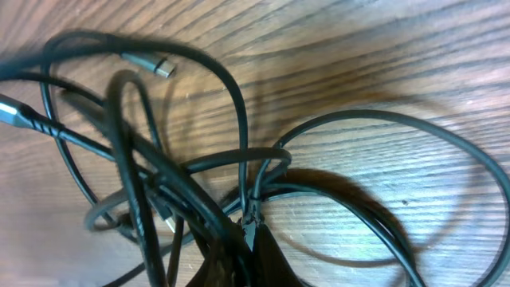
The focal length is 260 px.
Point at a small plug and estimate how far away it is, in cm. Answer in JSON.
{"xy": [154, 63], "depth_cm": 14.2}
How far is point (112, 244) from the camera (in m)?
0.230
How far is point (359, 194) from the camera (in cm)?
13.1
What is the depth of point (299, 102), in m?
0.126
